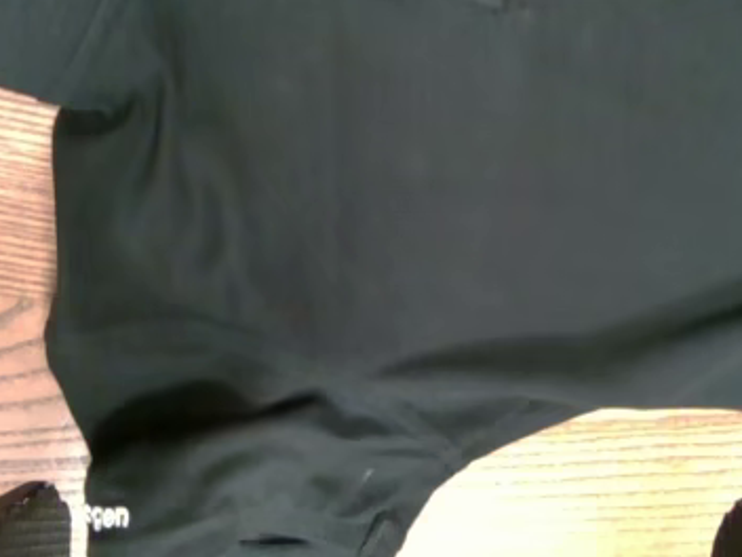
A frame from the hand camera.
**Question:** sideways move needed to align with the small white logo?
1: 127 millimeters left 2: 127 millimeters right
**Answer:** 1

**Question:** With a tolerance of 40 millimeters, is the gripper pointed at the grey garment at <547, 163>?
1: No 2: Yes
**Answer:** 1

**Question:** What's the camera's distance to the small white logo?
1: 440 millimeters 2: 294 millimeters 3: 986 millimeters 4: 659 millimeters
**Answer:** 2

